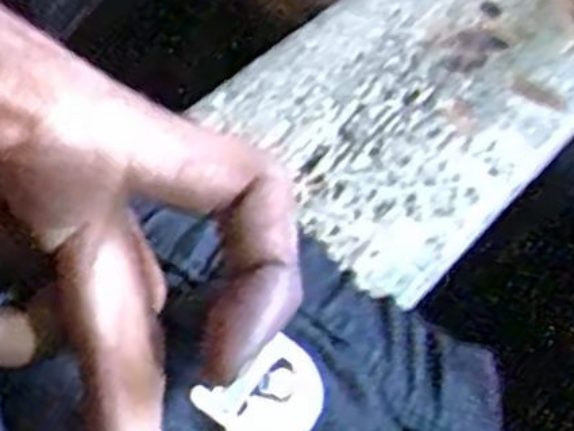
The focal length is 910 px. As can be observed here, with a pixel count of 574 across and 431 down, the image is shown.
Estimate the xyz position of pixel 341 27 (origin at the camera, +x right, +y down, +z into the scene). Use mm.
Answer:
(19, -66, 316)

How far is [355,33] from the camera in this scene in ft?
1.03

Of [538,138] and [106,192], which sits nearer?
[106,192]

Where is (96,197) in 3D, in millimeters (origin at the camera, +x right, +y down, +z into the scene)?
(-40, -4, 190)

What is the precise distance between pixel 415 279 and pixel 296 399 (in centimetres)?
7.3

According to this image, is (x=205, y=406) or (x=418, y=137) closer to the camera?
(x=205, y=406)

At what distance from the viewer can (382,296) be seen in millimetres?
265

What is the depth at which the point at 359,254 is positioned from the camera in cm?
27.3

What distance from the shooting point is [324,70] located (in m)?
0.31

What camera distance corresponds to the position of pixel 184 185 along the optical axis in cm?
19.1

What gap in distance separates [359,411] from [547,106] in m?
0.14

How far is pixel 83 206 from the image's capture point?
0.19m

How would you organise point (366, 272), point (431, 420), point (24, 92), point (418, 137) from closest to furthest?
point (24, 92), point (431, 420), point (366, 272), point (418, 137)

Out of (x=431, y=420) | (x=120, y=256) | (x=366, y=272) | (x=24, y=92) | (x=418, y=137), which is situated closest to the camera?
(x=24, y=92)

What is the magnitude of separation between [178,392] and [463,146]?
135 millimetres

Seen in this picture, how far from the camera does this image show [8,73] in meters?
0.18

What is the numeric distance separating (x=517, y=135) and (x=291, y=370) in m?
0.13

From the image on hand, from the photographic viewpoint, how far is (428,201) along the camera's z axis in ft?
0.94

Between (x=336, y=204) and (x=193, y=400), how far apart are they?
0.297ft

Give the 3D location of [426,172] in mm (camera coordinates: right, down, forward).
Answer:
(44, -14, 291)

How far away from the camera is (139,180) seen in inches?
7.44

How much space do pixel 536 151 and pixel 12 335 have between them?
183mm
